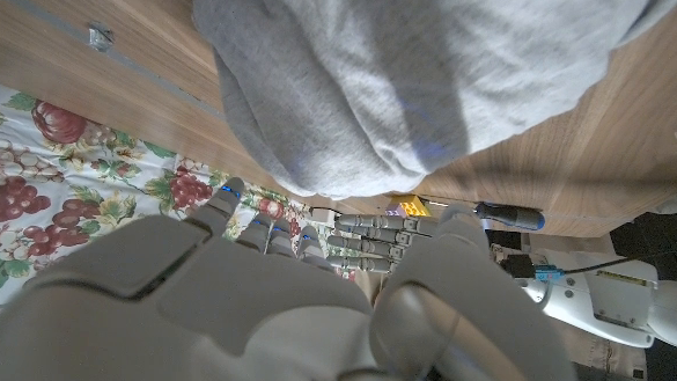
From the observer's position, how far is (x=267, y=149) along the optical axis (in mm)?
180

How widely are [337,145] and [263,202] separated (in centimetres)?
60.9

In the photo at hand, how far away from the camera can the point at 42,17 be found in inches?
7.65

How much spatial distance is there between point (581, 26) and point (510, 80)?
20 millimetres

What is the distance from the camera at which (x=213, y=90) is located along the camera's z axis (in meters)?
0.260

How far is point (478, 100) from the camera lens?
0.101 meters

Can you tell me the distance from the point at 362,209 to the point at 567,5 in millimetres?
673

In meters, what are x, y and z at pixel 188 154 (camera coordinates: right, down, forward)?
(-0.304, -0.067, 0.501)

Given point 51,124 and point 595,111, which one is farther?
point 51,124

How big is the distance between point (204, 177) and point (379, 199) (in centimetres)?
40.1

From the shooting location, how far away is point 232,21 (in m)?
0.122

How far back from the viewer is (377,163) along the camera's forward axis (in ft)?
0.440

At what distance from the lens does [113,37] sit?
204mm

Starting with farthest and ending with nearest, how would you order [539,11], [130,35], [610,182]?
[610,182] → [130,35] → [539,11]

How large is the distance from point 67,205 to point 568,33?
59.5 cm

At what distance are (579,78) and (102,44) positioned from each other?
1.060ft

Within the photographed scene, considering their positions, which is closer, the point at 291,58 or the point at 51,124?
the point at 291,58

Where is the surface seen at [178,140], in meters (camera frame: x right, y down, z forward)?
(-0.279, -0.080, 0.433)

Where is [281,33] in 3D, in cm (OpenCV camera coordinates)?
(-2.6, -6.7, 11.6)

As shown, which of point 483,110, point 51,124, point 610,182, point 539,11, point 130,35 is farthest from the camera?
point 51,124

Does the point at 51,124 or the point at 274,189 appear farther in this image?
the point at 274,189

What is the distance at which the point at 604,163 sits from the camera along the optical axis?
287 mm

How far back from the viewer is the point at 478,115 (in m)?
0.107
